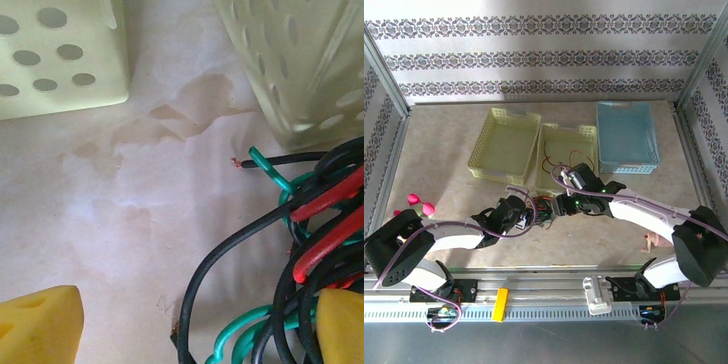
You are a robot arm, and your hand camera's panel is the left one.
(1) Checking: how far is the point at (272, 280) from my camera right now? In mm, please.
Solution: 125 mm.
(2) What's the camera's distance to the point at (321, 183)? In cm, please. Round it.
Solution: 10 cm.
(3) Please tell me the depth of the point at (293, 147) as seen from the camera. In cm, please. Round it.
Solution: 14 cm.
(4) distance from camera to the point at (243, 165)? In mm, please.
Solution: 141 mm.
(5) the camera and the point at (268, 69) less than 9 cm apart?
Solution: No.
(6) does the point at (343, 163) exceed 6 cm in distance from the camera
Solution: Yes.
